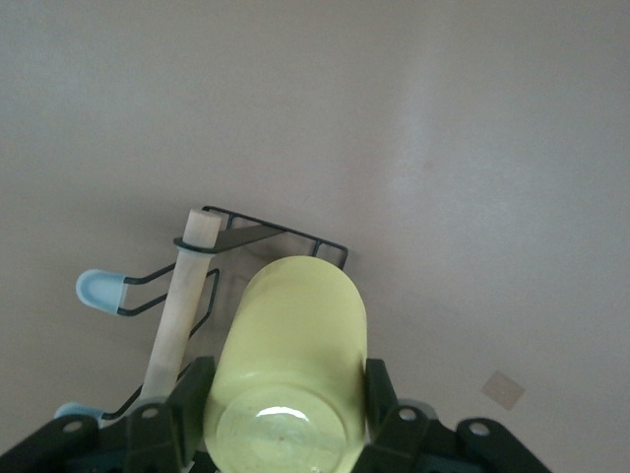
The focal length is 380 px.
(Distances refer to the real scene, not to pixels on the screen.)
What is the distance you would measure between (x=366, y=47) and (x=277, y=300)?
0.245 metres

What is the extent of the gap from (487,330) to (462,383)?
5.1 cm

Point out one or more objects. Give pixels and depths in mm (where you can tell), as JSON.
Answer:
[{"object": "handle", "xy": [182, 296], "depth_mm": 148}, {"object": "holder", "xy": [265, 236]}, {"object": "yellow cup", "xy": [289, 354], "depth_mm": 132}]

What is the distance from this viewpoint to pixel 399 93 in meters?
0.315

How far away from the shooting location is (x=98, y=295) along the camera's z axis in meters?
0.176

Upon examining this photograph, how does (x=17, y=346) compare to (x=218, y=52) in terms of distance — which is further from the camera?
(x=17, y=346)

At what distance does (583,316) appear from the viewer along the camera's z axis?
312 mm

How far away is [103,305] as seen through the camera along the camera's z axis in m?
0.177

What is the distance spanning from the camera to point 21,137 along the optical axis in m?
0.353

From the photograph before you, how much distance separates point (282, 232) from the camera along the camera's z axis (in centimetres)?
32.1

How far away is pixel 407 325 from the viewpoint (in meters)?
0.327

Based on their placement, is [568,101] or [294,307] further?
[568,101]

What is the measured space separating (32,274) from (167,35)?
10.10 inches

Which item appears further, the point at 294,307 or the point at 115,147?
the point at 115,147

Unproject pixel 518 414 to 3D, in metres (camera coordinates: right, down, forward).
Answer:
(0.171, 0.150, 0.322)

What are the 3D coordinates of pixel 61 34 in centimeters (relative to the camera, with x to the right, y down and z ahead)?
(-23.2, -18.4, 34.3)

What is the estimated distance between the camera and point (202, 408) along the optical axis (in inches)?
5.31

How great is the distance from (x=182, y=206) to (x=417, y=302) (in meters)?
0.223
